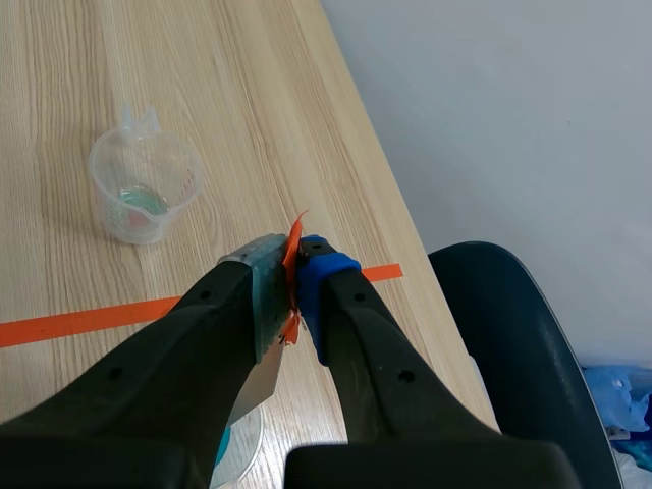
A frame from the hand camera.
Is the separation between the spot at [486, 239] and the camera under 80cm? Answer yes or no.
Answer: No.
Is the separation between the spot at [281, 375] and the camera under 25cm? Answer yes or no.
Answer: No.
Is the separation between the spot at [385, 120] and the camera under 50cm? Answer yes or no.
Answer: No.
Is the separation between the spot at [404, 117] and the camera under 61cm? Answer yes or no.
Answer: No.
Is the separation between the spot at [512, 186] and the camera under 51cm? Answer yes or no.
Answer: No.
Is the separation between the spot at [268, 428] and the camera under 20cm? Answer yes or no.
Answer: No.
